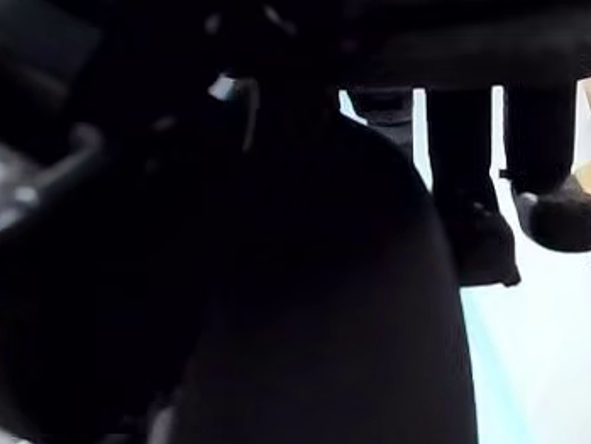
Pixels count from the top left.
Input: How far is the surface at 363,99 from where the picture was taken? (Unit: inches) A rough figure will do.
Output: 4 inches
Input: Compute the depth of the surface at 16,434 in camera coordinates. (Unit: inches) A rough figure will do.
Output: 3 inches
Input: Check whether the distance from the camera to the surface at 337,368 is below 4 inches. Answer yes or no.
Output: yes
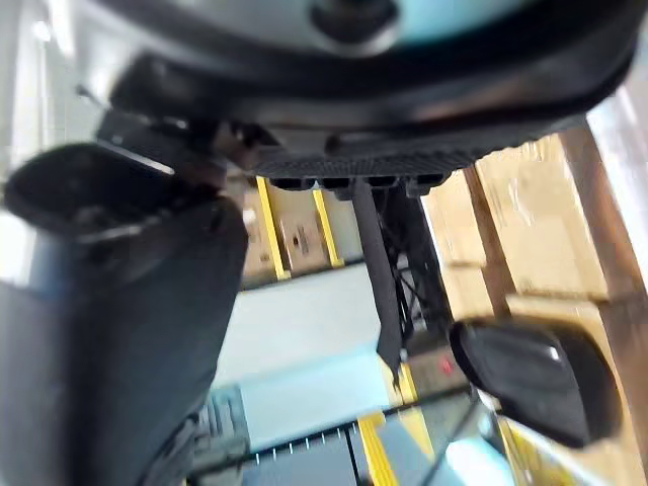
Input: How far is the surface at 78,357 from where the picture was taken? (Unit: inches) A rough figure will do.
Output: 2 inches
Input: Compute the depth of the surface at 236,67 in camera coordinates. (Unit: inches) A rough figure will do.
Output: 2 inches
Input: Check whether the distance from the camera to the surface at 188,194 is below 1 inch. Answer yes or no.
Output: no
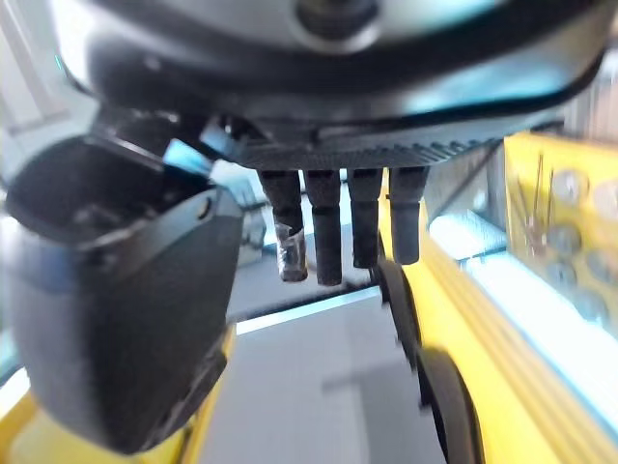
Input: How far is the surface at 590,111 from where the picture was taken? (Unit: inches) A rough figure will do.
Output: 35 inches
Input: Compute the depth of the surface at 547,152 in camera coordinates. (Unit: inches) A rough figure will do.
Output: 32 inches
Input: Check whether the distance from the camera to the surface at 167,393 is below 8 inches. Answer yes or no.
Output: yes
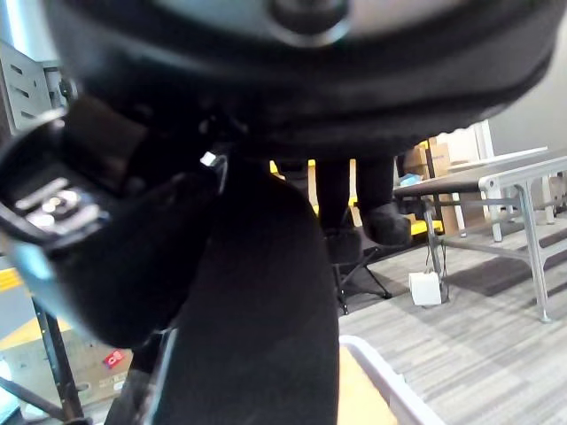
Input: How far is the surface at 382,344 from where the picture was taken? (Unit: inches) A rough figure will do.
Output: 49 inches
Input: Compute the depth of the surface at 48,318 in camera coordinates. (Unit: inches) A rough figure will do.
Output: 36 inches
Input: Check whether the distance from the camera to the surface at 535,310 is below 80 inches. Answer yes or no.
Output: yes
